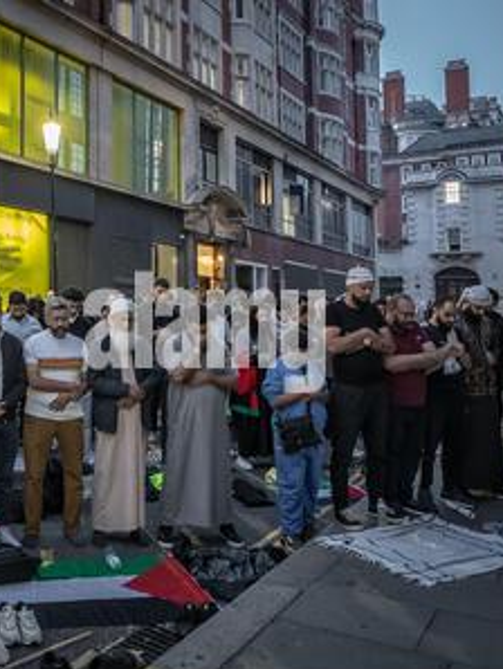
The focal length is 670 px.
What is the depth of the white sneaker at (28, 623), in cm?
421.5
